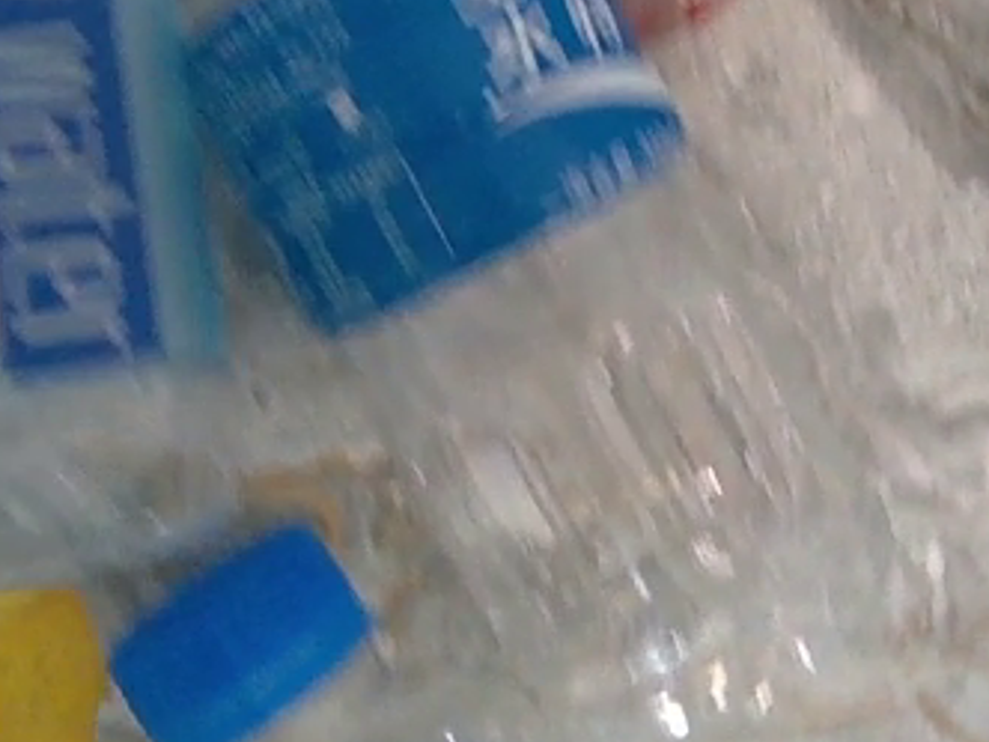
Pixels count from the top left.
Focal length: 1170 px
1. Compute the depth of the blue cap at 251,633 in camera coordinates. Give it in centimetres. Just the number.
14.4
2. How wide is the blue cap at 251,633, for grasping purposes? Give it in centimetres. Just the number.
2.0
